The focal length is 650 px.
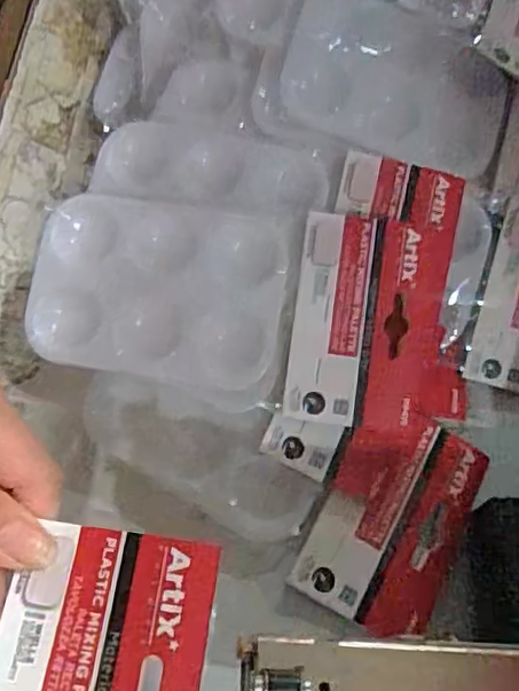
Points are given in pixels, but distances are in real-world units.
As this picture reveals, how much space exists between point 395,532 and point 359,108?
0.712ft

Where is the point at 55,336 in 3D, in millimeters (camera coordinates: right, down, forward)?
(-99, -5, 313)

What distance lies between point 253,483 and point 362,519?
5.4cm

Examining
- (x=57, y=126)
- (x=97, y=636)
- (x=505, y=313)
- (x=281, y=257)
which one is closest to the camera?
(x=97, y=636)

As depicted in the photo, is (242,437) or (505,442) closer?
(242,437)

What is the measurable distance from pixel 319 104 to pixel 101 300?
0.16 metres

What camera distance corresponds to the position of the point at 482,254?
0.35m

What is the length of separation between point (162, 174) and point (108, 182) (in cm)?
2.8

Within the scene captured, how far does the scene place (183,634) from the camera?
20.2 centimetres

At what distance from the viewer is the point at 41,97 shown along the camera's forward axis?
0.43 m

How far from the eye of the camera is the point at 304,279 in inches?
12.25

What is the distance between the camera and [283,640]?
197mm

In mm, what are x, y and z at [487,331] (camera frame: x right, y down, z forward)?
(120, -8, 347)

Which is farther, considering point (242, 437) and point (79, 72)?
point (79, 72)

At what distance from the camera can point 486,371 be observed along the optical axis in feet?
1.15

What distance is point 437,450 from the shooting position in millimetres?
324

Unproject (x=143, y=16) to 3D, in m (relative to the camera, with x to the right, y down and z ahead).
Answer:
(-0.073, -0.208, 0.396)

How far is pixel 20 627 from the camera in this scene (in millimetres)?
203

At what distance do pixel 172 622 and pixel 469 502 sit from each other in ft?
0.58

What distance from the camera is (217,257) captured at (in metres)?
0.31

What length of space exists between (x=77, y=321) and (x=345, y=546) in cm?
16.5

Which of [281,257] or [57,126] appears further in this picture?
[57,126]

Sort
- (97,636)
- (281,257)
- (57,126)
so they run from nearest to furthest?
1. (97,636)
2. (281,257)
3. (57,126)
